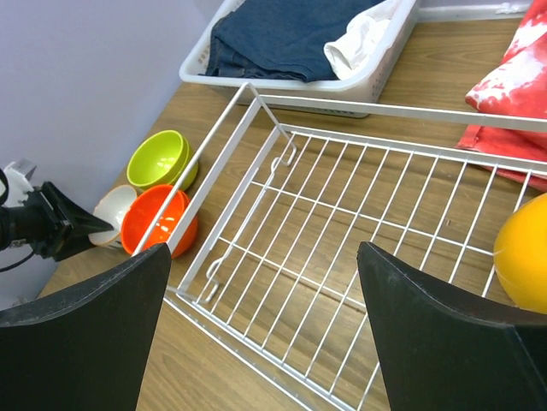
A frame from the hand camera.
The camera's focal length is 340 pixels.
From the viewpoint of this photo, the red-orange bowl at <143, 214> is 508 millimetres away.
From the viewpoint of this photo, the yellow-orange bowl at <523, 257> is 231 millimetres away.
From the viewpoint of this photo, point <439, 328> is 75 millimetres away.
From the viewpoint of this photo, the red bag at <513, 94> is 317 millimetres away.
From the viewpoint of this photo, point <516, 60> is 330 millimetres away.
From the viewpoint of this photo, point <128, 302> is 108 millimetres away.
